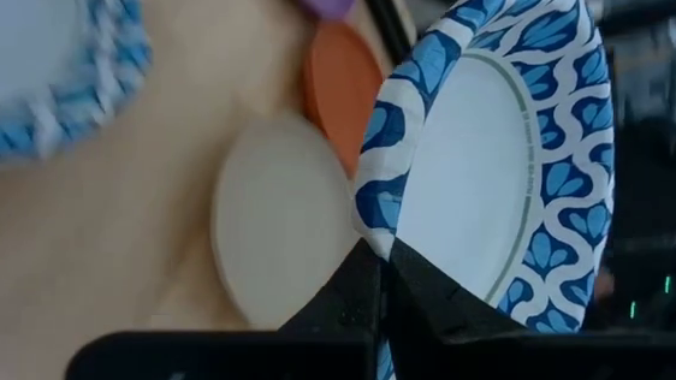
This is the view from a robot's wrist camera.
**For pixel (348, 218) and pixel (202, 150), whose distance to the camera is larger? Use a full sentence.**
Of pixel (348, 218) and pixel (202, 150), the camera is farther from pixel (348, 218).

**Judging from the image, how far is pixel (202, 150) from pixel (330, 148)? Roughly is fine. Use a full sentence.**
The real-world distance between pixel (202, 150) and pixel (330, 148) is approximately 147 millimeters.

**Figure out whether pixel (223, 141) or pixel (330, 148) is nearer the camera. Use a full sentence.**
Of the two, pixel (330, 148) and pixel (223, 141), the one nearest the camera is pixel (223, 141).

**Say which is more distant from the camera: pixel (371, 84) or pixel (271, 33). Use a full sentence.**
As for pixel (371, 84) and pixel (271, 33), the farther away is pixel (371, 84).

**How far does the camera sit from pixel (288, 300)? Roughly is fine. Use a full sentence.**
The distance between the lens and pixel (288, 300) is 368 millimeters.

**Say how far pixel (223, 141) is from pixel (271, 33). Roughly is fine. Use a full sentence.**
Measured point to point, pixel (223, 141) and pixel (271, 33) are 145 millimeters apart.

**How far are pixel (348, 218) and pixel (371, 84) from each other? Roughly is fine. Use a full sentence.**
The straight-line distance between pixel (348, 218) and pixel (371, 84) is 221 millimeters.

